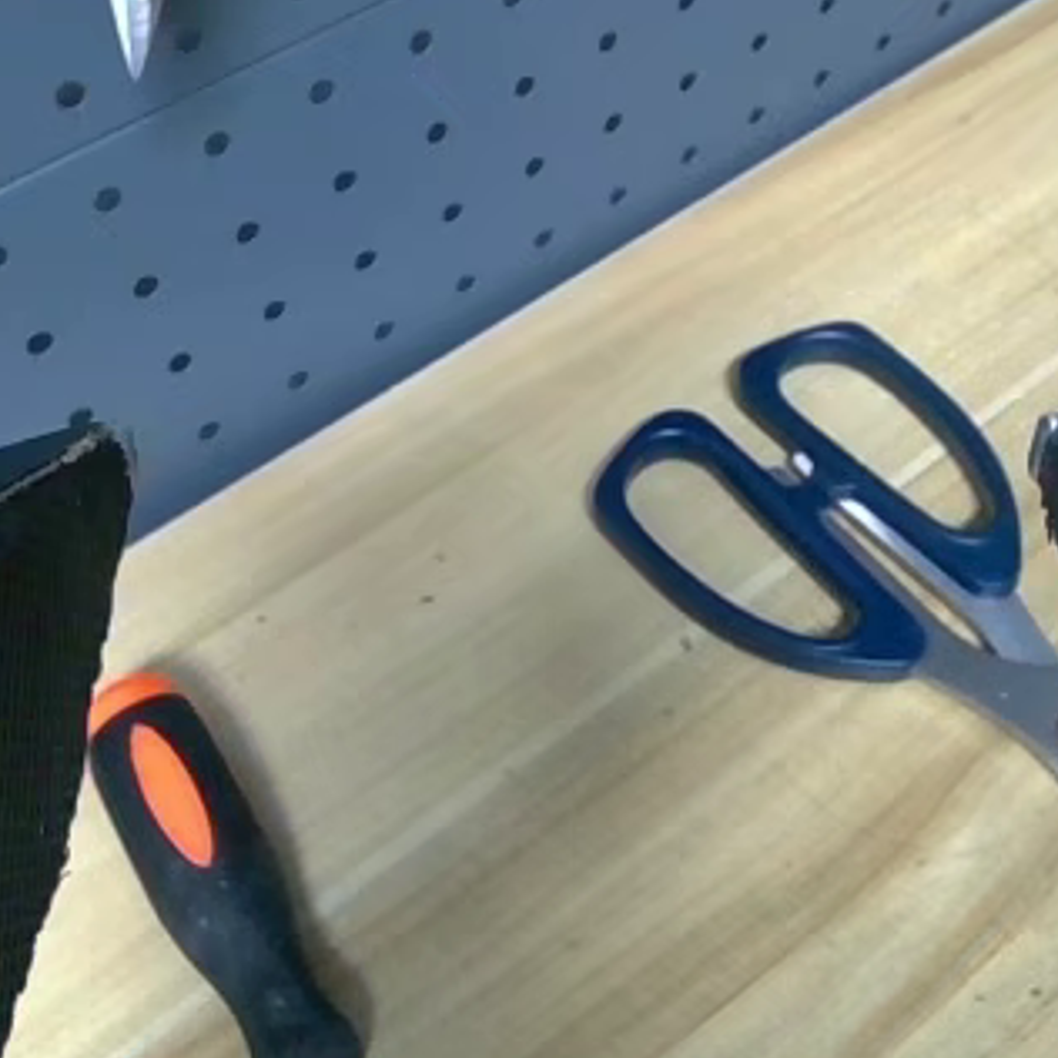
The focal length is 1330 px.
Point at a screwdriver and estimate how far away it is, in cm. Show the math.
Position in the image: (219, 885)
Edges: (178, 948), (290, 889)
Apparent size = √((290 − 178)² + (948 − 889)²) = 127 px
Real size ≈ 2.2 cm
Distance from the camera = focal length × real size / apparent size = 1330 × 2.2 / 127 = 23.0 cm
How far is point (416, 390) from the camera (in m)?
0.33
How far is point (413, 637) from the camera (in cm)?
28.9
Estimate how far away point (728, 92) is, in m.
0.35
